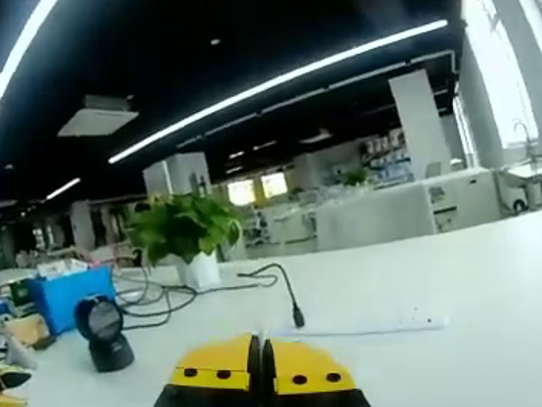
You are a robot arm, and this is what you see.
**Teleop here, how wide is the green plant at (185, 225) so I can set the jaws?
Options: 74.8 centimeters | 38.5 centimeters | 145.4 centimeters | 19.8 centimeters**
19.8 centimeters

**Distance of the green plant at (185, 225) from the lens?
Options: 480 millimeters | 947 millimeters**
947 millimeters

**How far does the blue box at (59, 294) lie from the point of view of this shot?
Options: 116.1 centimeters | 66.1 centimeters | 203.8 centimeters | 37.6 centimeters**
66.1 centimeters

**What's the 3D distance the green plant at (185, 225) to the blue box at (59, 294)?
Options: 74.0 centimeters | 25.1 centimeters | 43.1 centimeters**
43.1 centimeters

